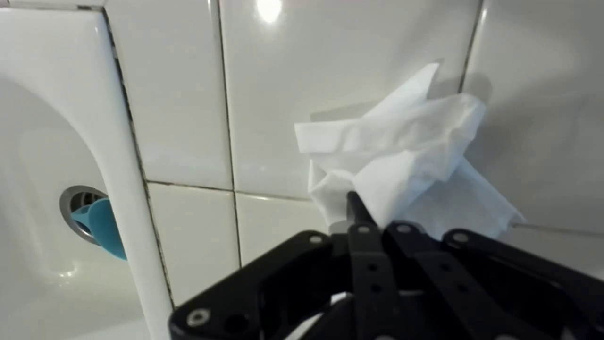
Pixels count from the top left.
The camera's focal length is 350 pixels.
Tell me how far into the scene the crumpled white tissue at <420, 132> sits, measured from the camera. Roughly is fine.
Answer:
That's 15 cm.
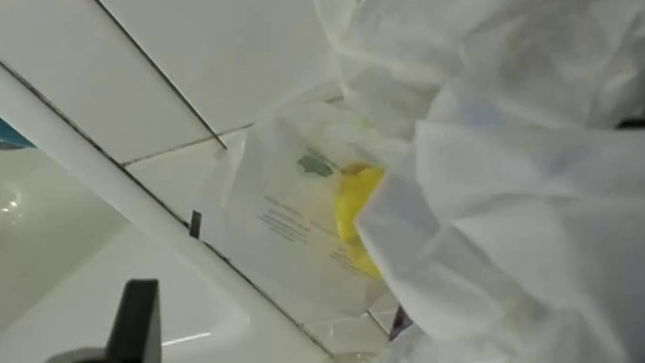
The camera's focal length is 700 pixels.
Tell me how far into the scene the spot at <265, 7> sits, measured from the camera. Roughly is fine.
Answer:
That's 27 cm.
